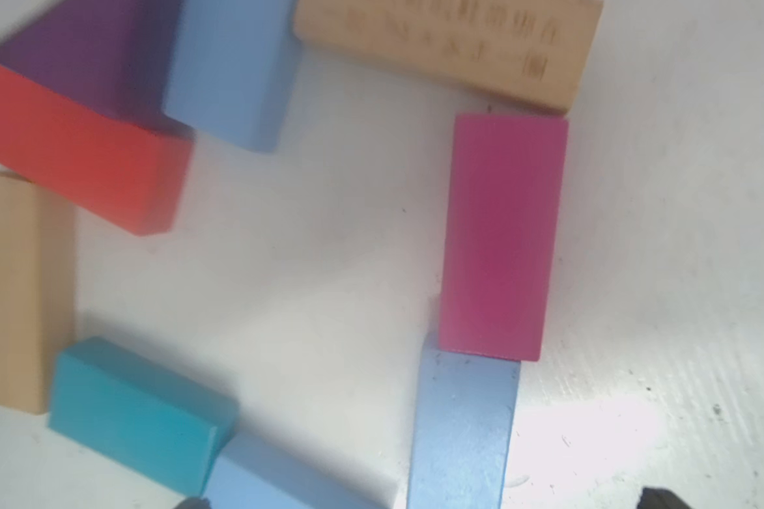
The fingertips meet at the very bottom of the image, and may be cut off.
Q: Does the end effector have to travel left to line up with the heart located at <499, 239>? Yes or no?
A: no
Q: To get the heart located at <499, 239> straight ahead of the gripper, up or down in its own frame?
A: up
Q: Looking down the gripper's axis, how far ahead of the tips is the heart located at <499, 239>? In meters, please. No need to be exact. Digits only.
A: 0.03
